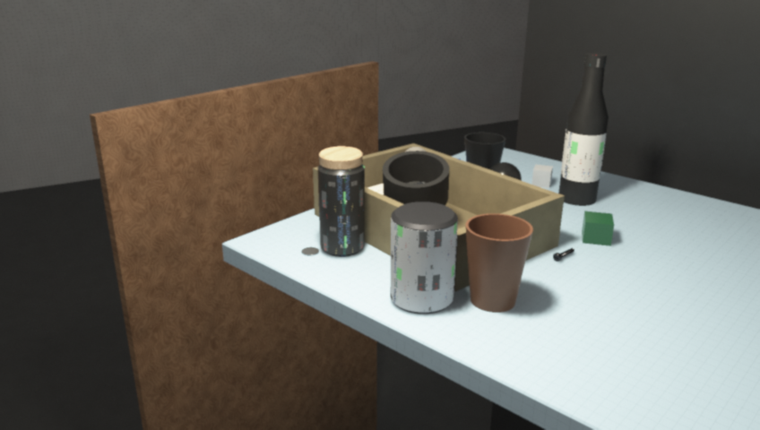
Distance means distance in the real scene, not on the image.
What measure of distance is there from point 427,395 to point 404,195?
1.33 meters

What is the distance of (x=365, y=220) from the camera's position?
0.90 meters

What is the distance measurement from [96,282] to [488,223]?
7.724 feet

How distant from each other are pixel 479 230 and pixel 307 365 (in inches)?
37.51

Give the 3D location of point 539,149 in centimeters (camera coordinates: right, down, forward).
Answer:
(34.6, -14.3, 143.3)

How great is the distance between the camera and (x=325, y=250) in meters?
0.87

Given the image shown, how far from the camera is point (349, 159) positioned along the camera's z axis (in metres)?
0.82

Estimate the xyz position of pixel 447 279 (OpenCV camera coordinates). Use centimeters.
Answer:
(7.5, 7.1, 73.4)

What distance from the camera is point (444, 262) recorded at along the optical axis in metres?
0.72

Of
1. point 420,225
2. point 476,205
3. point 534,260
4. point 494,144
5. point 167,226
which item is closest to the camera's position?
point 420,225

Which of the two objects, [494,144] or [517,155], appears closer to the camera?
[494,144]

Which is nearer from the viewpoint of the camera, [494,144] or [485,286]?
[485,286]

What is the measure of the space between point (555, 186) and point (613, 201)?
3.98 inches

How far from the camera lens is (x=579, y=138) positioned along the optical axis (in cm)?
100.4

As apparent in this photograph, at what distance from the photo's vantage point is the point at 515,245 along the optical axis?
27.75 inches

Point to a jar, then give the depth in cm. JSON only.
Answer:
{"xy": [341, 201], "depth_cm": 83.5}

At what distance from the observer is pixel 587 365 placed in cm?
65.8

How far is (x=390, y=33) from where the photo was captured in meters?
4.38
